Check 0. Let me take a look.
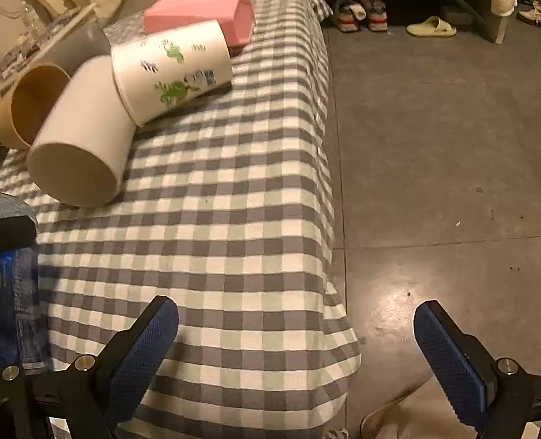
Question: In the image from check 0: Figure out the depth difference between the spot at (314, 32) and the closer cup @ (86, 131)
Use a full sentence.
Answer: With the cup @ (86, 131) set to zero depth, the spot at (314, 32) sits at 13.6 centimeters.

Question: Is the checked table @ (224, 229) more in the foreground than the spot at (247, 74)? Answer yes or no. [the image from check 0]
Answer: yes

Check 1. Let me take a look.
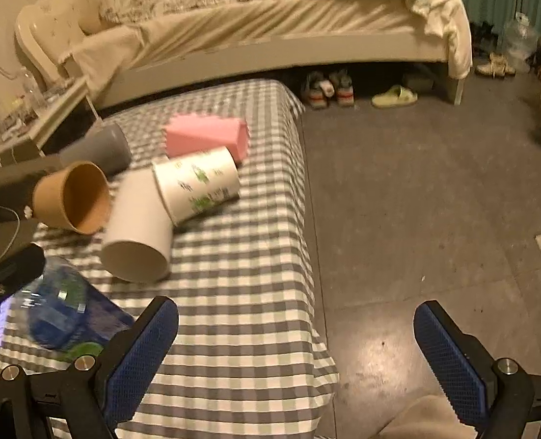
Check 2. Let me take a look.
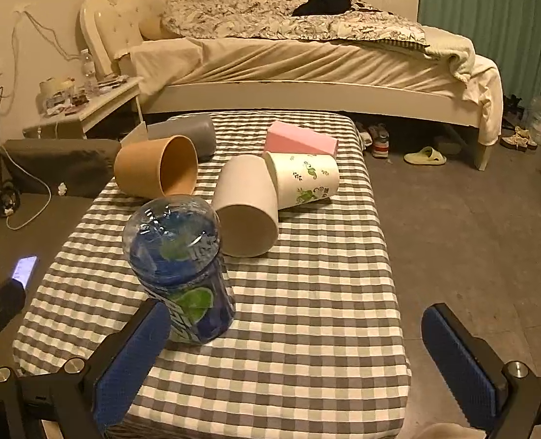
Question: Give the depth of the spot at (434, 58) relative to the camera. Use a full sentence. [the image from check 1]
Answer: Relative to the camera, the spot at (434, 58) sits at a depth of 108.7 centimeters.

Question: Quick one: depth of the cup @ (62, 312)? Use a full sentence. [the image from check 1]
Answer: The cup @ (62, 312) appears at a camera distance of 16.4 centimeters.

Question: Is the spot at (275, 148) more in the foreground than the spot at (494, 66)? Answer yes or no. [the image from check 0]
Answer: yes

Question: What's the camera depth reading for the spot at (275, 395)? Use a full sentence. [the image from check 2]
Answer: The photo places the spot at (275, 395) at a depth of 20.0 centimeters.

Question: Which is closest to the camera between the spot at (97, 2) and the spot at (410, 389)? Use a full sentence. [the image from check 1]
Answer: In the depth comparison of the spot at (97, 2) and the spot at (410, 389), the closer one is the spot at (410, 389).

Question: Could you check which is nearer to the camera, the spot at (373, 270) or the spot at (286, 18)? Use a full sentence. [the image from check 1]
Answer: Comparing the spot at (373, 270) and the spot at (286, 18), the smaller distance from the camera belongs to the spot at (373, 270).

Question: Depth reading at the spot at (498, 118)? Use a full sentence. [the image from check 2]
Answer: The z-distance from the camera to the spot at (498, 118) is 112.1 centimeters.

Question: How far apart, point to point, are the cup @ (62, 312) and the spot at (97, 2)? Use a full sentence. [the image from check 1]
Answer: In the real scene, the cup @ (62, 312) and the spot at (97, 2) are separated by 206.6 centimeters, point to point.

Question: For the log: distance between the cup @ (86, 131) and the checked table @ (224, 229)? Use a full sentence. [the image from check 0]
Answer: The actual distance between the cup @ (86, 131) and the checked table @ (224, 229) is close to 10.3 centimeters.

